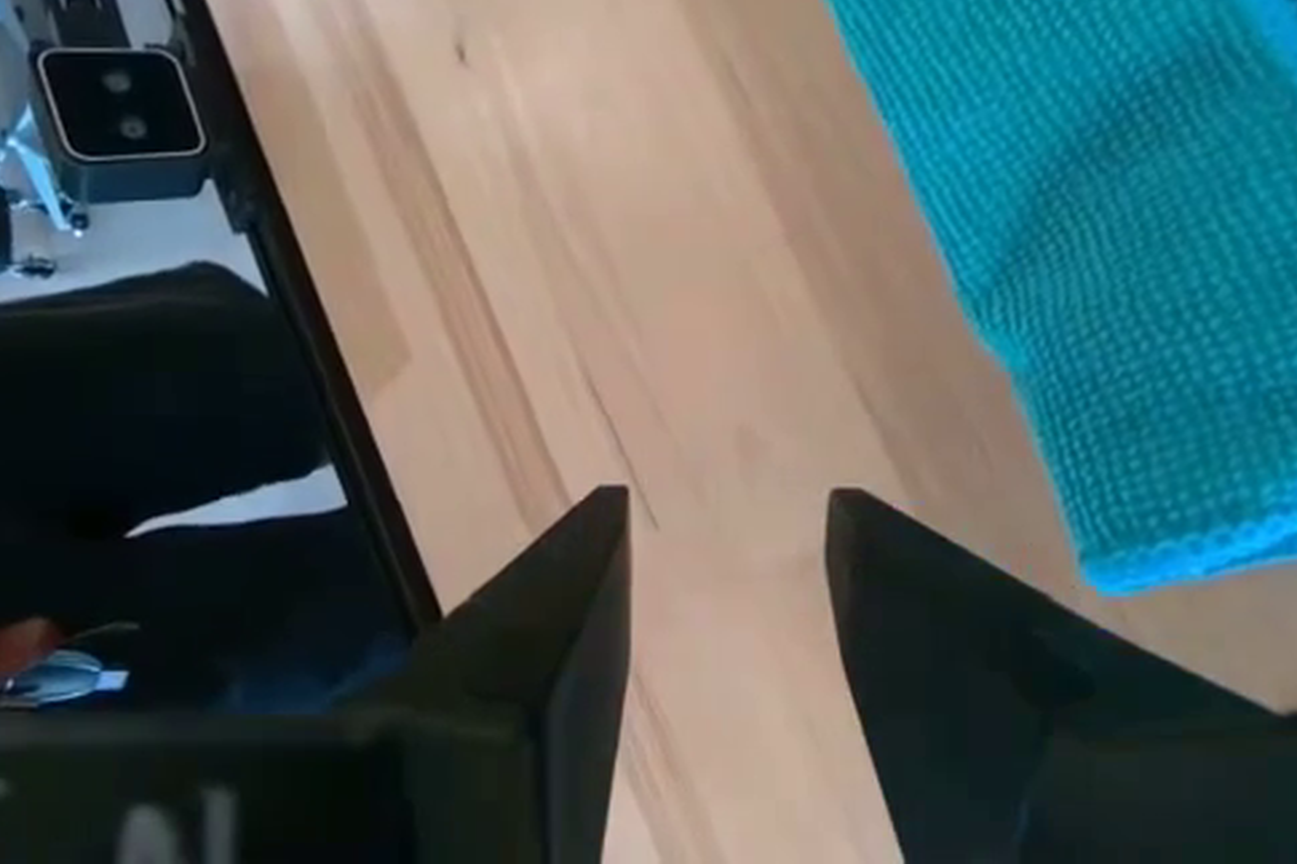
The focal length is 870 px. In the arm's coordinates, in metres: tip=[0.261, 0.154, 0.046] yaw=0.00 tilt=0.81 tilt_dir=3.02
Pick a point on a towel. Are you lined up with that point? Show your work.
Towel: pixel (1194, 97)
Where the gripper would land if it went straight down: (961, 427)
Offset right in the image ≈ 0.030 m
Offset up in the image ≈ 0.052 m
Image right, in the arm's axes = (cos(yaw), sin(yaw)) = (cos(0.00), sin(0.00)) = (1.000, 0.000)
Image up, in the arm's axes = (-sin(yaw), cos(yaw)) = (0.000, 1.000)
Move = offset right * image right + offset up * image up = 0.030 * (1.000, 0.000) + 0.052 * (0.000, 1.000) = (0.030, 0.052) m
New position = tip + move = (0.261, 0.154) + (0.030, 0.052) = (0.291, 0.206) m
Length of the move = sqrt(0.030^2 + 0.052^2) = 0.060 m
Lined up (within 0.02 m)? 0.060 >= 0.02, so no
